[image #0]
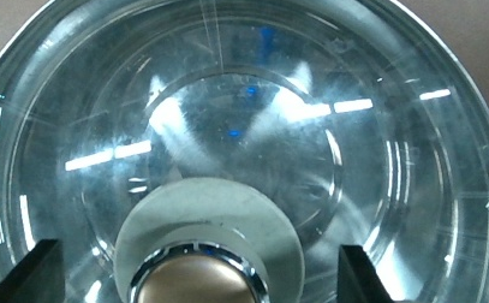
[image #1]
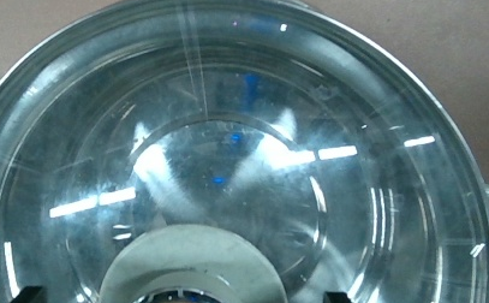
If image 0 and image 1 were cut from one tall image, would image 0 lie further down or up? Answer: down
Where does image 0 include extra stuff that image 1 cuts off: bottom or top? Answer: bottom
